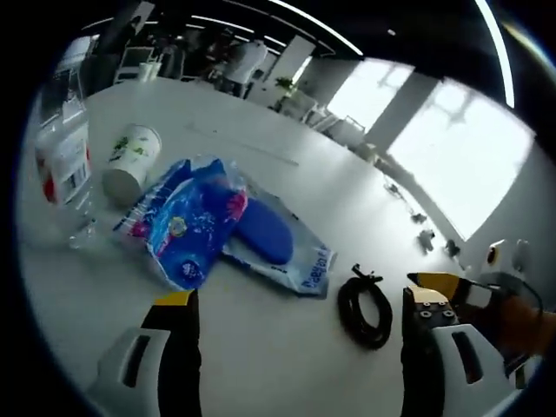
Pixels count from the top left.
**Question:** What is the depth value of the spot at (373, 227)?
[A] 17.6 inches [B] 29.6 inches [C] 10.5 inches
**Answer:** [A] 17.6 inches

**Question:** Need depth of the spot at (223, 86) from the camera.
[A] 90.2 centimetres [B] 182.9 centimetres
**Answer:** [B] 182.9 centimetres

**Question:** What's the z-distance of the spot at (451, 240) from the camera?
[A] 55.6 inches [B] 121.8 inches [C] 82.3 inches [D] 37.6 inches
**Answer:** [D] 37.6 inches

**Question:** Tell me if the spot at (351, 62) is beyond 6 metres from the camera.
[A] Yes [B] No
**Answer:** [B] No

